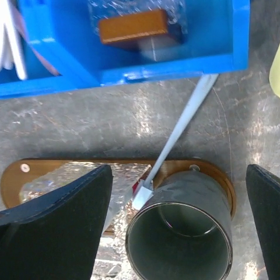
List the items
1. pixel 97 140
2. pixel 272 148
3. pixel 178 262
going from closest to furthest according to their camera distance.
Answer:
pixel 178 262, pixel 272 148, pixel 97 140

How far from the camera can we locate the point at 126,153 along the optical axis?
32.6 cm

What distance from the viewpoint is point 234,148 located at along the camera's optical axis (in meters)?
0.28

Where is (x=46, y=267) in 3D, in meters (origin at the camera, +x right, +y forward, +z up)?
(-0.028, 0.083, -0.039)

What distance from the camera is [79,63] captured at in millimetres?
225

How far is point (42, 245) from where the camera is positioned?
8.1 centimetres

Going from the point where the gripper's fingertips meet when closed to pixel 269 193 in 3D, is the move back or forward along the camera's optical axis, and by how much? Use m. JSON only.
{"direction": "back", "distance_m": 0.045}

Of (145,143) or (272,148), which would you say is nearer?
(272,148)

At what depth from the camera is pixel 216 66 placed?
214 millimetres

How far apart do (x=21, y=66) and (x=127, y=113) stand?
0.12 m

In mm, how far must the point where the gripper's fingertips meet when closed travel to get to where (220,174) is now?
136

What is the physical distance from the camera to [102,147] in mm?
335

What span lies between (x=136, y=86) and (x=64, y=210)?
226 mm

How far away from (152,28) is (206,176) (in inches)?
6.06

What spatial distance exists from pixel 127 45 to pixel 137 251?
0.19 meters

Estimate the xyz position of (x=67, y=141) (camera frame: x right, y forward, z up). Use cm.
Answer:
(-9.2, 34.9, -0.2)

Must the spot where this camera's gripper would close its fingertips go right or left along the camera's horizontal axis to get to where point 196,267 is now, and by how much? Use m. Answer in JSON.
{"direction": "right", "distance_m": 0.030}

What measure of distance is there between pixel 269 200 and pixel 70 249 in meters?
0.08

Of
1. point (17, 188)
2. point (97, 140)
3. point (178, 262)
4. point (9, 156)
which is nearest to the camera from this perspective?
point (178, 262)

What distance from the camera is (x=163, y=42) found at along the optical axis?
24.0cm

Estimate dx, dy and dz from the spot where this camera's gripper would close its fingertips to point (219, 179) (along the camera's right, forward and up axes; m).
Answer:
(0.064, 0.119, -0.026)

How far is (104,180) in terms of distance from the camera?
0.14 meters

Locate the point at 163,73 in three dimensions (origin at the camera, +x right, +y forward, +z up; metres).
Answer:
(0.022, 0.231, 0.061)

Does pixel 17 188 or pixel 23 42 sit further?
pixel 17 188

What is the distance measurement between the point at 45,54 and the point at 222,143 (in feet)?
0.65

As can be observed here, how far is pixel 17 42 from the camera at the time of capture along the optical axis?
29.5cm
